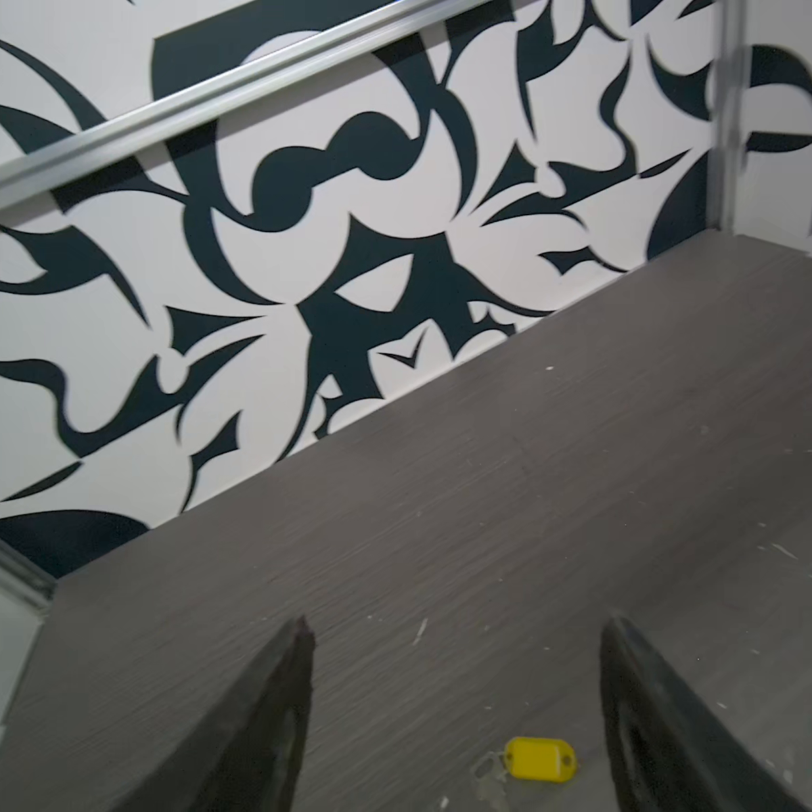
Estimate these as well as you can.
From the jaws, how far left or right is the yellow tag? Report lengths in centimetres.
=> right: 6.4
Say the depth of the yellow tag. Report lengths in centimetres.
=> 31.4
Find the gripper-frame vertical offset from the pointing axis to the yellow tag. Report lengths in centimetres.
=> down: 26.8
